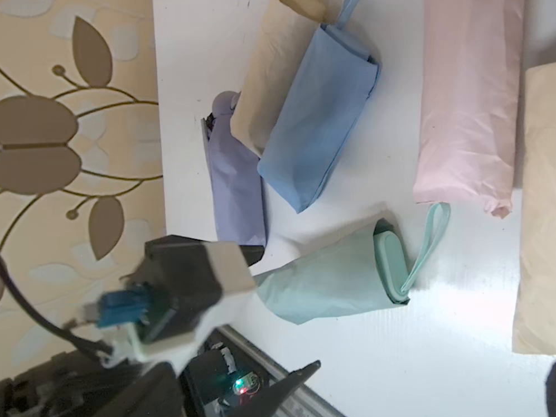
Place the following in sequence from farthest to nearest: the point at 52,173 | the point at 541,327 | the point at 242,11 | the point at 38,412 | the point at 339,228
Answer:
1. the point at 52,173
2. the point at 242,11
3. the point at 339,228
4. the point at 38,412
5. the point at 541,327

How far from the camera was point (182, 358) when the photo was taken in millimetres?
228

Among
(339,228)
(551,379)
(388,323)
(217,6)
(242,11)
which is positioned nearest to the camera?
(551,379)

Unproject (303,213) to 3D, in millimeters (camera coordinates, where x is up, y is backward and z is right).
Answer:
(-3, -419, 32)

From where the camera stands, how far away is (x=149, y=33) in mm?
769

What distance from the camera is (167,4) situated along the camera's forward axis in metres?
0.650

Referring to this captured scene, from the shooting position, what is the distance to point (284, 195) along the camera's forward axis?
1.272ft

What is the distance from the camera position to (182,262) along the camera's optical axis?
0.212 meters

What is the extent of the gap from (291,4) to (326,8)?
0.109 ft

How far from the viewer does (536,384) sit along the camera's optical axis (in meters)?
0.241

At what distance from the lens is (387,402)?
0.362 meters

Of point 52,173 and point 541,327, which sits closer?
point 541,327

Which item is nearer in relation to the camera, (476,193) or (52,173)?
(476,193)

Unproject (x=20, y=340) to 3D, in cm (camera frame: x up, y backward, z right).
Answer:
(-20.4, -77.6, -42.3)

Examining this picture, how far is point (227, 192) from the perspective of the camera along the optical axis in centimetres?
46.7

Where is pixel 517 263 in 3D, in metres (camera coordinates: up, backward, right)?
(-0.036, -0.236, 0.166)

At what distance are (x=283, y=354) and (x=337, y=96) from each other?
0.322 metres

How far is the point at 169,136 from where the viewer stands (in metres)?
0.717

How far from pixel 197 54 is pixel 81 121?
28.5cm

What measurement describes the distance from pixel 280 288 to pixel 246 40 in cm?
28.4

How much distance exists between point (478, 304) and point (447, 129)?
132mm

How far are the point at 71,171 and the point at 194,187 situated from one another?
0.818 feet

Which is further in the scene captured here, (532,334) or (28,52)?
(28,52)
